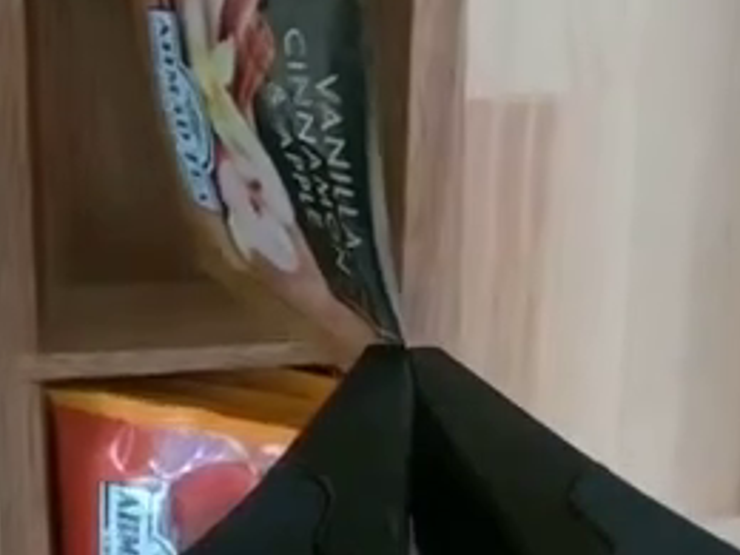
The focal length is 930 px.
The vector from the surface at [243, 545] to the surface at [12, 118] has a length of 99 mm.
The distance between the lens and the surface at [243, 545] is 62 mm.
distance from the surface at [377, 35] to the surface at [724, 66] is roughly 106 mm
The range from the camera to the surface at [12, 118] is 139 mm.
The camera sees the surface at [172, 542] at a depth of 166 mm.
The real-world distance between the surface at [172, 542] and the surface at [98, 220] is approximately 68 mm.
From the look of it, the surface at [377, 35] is 163 mm from the camera.
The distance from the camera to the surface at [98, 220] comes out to 191 mm.
